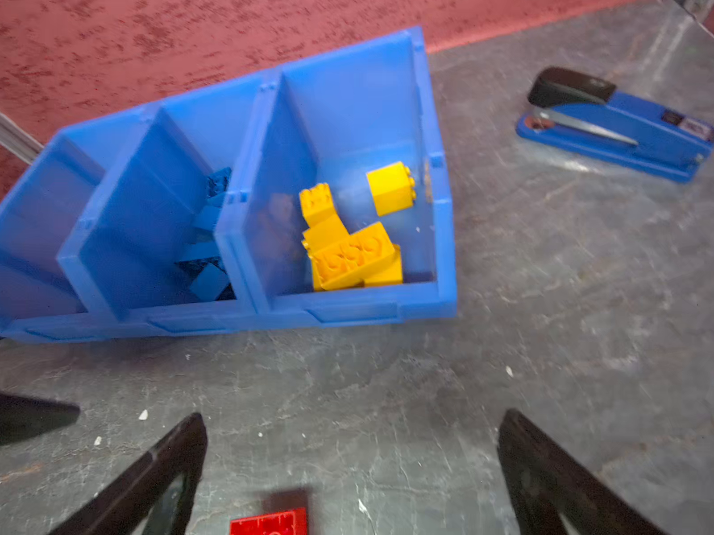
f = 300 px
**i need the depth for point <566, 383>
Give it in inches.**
8.7 in.

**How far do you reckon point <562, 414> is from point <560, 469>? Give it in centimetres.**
17.5 cm.

